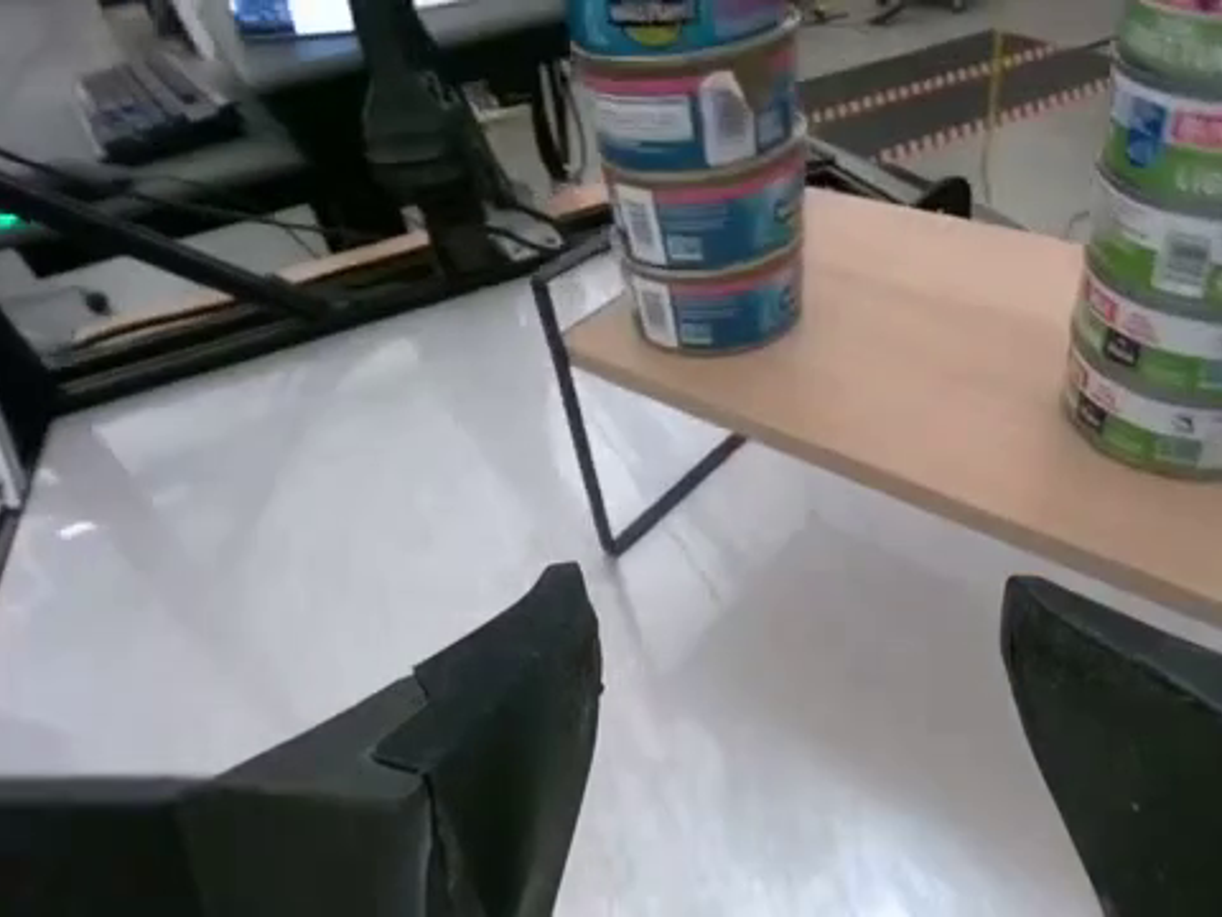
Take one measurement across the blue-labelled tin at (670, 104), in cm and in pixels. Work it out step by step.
Real size ≈ 7.7 cm
Edges: (595, 116), (796, 86)
Size in pixels = √((796 - 595)² + (116 - 86)²) = 203 px
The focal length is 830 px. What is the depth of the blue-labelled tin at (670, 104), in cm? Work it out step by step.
Distance from the camera = focal length · real size / size in pixels = 830 · 7.7 / 203 = 31.5 cm
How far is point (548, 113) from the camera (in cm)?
152.0
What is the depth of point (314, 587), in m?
0.503
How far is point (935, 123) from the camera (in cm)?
301.4
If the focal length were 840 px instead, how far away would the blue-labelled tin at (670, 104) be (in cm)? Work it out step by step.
Distance from the camera = focal length · real size / size in pixels = 840 · 7.7 / 203 = 31.9 cm
